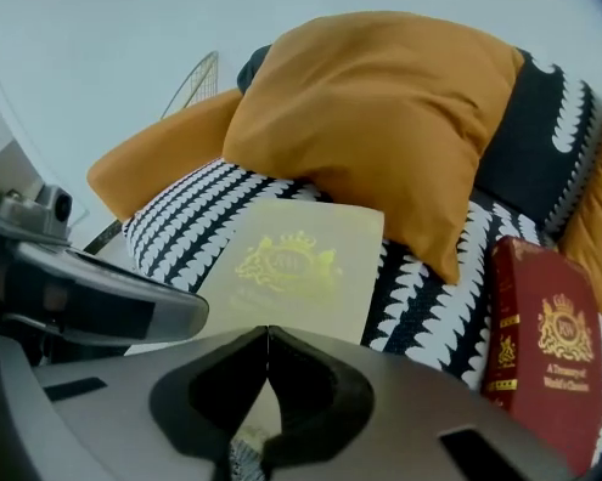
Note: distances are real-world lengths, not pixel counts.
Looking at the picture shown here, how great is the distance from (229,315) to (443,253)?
8.26 inches

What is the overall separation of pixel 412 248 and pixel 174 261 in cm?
32.0

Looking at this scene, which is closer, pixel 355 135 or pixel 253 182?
pixel 355 135

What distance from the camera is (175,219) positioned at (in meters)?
0.311

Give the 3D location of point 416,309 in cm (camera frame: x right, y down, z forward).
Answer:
(11.3, 6.6, 16.2)

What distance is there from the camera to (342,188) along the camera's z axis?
19.8 cm

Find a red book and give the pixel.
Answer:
[549, 337]

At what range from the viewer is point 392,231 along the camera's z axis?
189mm

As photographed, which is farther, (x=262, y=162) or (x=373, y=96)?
(x=262, y=162)

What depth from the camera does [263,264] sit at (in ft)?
0.548

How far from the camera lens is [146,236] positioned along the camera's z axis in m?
0.303

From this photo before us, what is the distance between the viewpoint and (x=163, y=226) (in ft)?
1.004

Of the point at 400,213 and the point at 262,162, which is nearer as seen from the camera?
the point at 400,213

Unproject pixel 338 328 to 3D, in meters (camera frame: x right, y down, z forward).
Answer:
(0.029, 0.065, 0.130)

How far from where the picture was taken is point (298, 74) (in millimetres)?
227

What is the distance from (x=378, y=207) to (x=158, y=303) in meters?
0.196

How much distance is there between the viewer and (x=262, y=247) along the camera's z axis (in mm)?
179

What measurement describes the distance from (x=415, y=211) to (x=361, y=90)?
137mm
